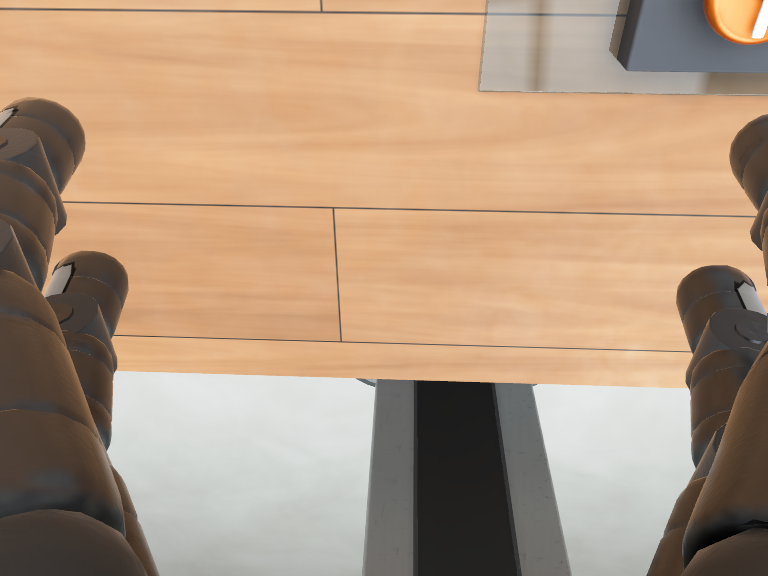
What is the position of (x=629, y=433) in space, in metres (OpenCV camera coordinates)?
(0.690, 0.409, 1.689)

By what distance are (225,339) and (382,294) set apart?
0.144 m

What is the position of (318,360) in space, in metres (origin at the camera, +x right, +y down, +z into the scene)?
(-0.057, 0.063, 0.523)

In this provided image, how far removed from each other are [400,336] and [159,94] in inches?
10.07

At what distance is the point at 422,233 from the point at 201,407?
1.422 metres

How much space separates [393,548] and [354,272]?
506 mm

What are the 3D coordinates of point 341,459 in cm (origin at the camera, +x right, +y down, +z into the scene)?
(-12.8, 51.8, 181.7)

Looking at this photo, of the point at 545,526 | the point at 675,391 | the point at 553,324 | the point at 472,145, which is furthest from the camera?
the point at 675,391

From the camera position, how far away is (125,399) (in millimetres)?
1690

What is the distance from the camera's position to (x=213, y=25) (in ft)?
1.166

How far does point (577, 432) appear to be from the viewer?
66.76 inches

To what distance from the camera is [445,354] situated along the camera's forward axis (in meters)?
0.512

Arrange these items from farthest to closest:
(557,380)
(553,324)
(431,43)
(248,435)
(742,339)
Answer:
(248,435) → (557,380) → (553,324) → (431,43) → (742,339)

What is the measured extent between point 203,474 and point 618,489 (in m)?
1.292

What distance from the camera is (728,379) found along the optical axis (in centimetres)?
11.1

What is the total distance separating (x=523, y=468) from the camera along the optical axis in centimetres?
91.3

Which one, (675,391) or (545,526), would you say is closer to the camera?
(545,526)

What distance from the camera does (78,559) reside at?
0.044 m

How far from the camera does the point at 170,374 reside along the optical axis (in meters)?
1.619

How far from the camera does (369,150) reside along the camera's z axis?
40.0 cm

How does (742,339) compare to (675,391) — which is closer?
(742,339)

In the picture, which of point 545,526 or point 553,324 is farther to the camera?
point 545,526

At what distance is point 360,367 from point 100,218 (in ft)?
0.782
